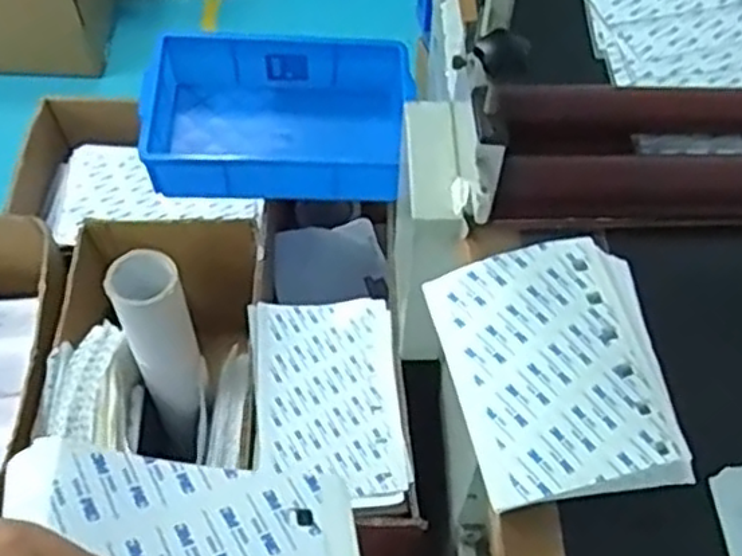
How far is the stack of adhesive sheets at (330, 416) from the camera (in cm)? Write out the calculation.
Endpoints: (358, 299), (358, 510)
Actual span ~ 26.8 cm
Apparent span = 510 - 299 = 211 px
Focal length ~ 810 px
Depth = focal length * actual span / apparent span = 810 * 26.8 / 211 = 102.9 cm
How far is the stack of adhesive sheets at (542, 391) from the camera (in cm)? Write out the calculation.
Endpoints: (519, 248), (597, 494)
Actual span ~ 23.0 cm
Apparent span = sqrt((597 - 519)**2 + (494 - 248)**2) = 258 px
Depth = focal length * actual span / apparent span = 810 * 23.0 / 258 = 72.2 cm
